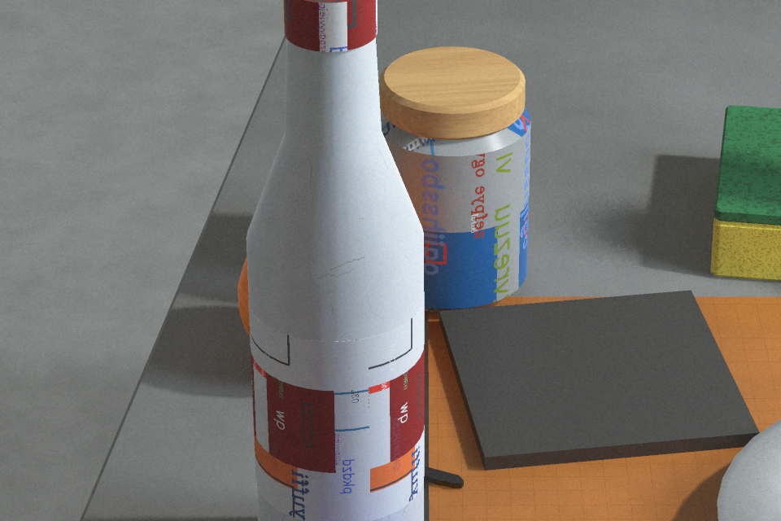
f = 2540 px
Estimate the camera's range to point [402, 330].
Relative to the camera, point [402, 330] sits at a depth of 85.2 centimetres.
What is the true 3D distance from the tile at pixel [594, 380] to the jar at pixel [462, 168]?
The actual distance between the tile at pixel [594, 380] and the jar at pixel [462, 168] is close to 10.1 centimetres.
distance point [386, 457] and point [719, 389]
Measured in 3D, the distance from point [386, 457] to point [719, 389] is 19.2 centimetres.
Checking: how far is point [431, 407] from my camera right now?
The photo places point [431, 407] at a depth of 101.2 centimetres.
